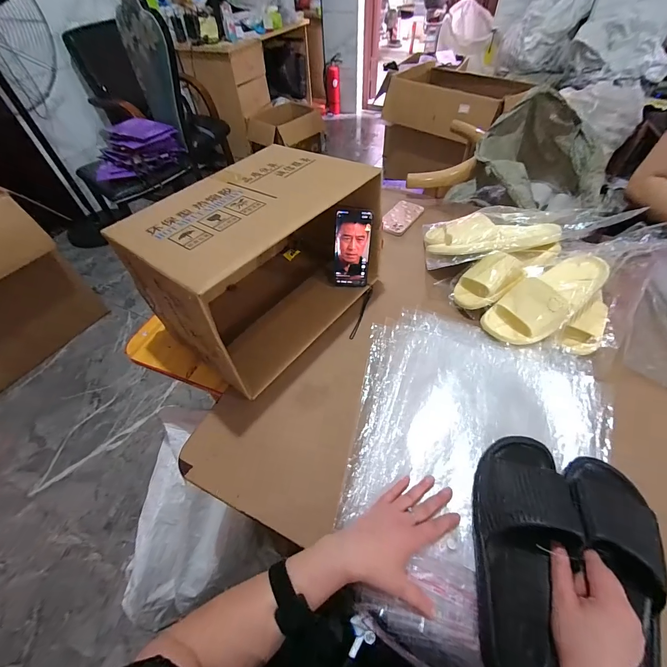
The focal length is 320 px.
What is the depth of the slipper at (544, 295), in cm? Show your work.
Edge pixels: (499, 341), (595, 257)
Real span across the view ≈ 24.6 cm
Span in pixels = √((595 − 499)² + (341 − 257)²) = 128 px
Depth = focal length × real span ÷ span in pixels = 320 × 24.6 ÷ 128 = 61.5 cm
